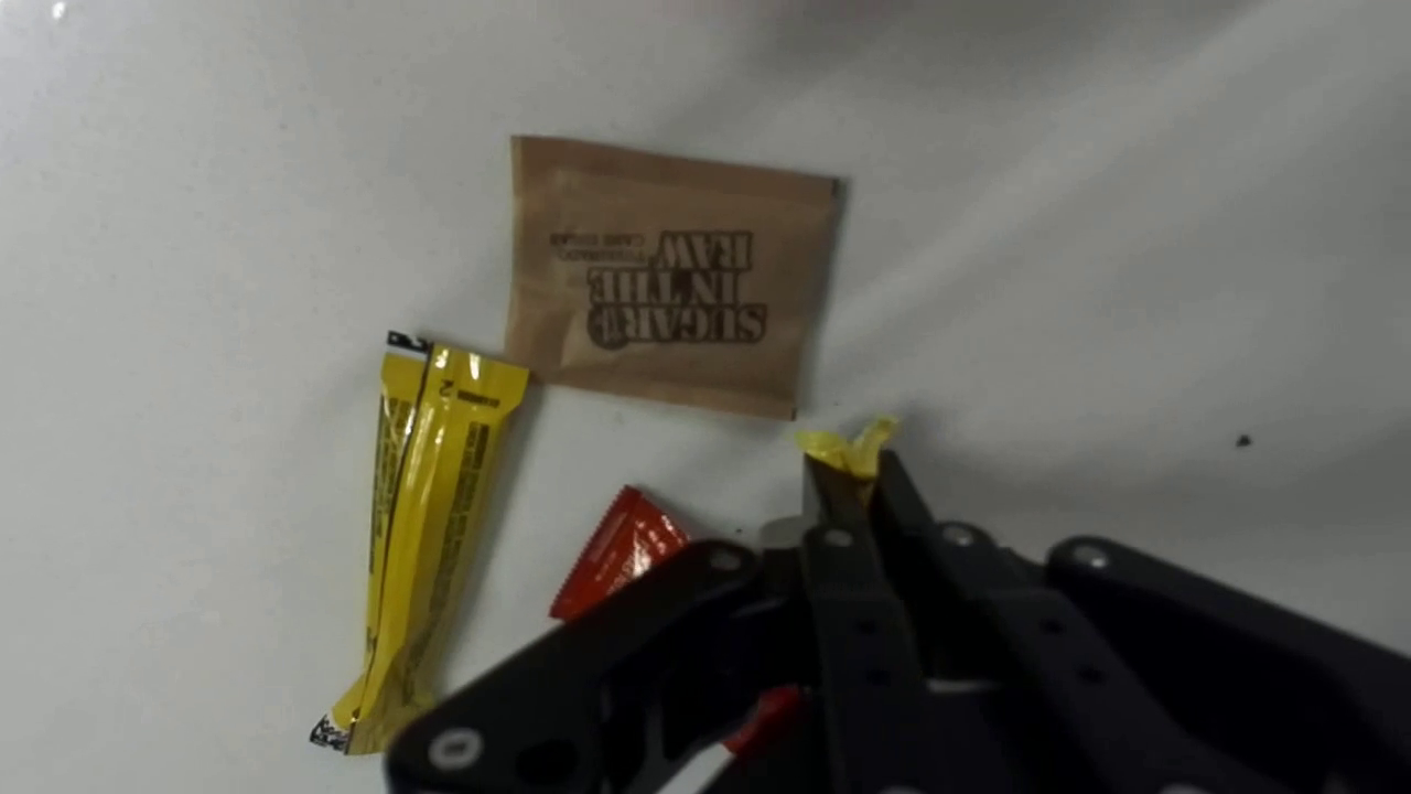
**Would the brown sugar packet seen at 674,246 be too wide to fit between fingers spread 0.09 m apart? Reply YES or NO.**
NO

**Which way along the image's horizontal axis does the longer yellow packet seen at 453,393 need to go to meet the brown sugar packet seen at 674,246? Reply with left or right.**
right

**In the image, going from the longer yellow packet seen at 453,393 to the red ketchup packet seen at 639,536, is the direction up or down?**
down

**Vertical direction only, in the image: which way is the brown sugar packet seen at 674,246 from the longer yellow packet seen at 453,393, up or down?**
up

